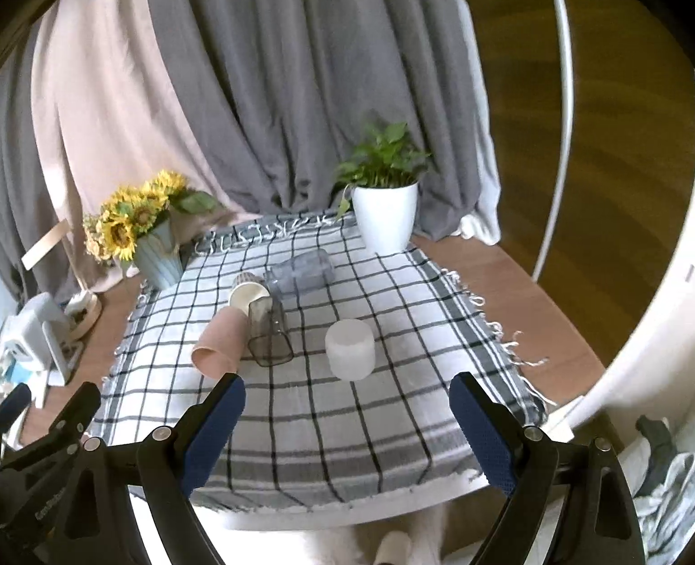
Question: Point to the checked cloth, then give the depth in centimetres.
Answer: (297, 422), 31.7cm

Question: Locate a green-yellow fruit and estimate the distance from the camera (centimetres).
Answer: The camera can't see the green-yellow fruit from here.

Question: i need the depth for the pink cup
Answer: About 35.0cm.

